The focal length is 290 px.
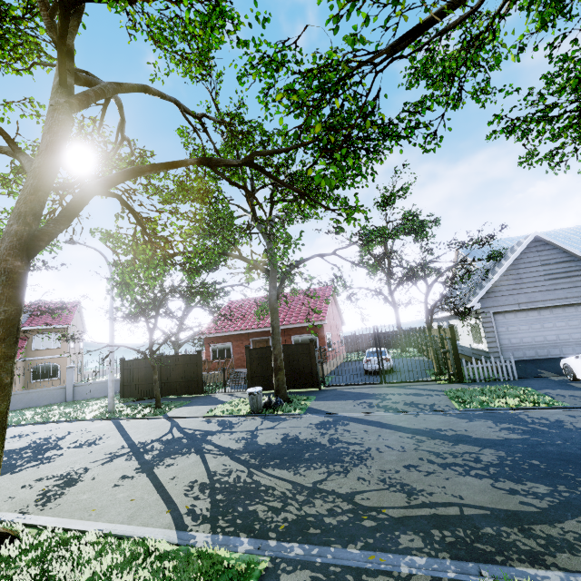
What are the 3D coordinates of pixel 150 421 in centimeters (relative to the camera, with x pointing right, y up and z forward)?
(-605, -566, 1254)

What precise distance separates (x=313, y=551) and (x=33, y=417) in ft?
61.7

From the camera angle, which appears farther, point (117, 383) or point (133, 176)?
point (117, 383)

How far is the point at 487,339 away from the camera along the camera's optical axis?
14719 mm

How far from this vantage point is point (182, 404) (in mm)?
15203

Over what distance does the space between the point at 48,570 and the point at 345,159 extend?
9966mm

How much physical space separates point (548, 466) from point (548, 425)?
270 centimetres

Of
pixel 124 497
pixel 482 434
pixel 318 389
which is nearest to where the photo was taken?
pixel 124 497

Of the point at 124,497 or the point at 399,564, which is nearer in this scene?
the point at 399,564

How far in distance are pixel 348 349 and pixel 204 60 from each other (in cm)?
3231

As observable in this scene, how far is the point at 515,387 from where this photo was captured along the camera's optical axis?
37.2ft

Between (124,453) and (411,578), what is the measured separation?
844 cm

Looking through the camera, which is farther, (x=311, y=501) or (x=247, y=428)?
(x=247, y=428)

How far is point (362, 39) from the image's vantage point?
471 centimetres

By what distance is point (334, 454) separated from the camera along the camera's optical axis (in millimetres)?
7055

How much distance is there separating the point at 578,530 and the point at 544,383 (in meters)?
9.91

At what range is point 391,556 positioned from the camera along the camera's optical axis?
3.76m

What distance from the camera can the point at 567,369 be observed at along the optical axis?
11.4 meters

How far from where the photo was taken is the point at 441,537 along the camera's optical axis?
3.97 m

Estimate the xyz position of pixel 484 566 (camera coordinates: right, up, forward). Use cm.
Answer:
(230, -328, 345)

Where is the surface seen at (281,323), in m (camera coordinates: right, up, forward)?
(-0.64, -2.46, 21.61)

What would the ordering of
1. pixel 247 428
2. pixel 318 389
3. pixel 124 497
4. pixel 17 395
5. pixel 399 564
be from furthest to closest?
pixel 17 395 → pixel 318 389 → pixel 247 428 → pixel 124 497 → pixel 399 564

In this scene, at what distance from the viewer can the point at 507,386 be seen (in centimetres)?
1125
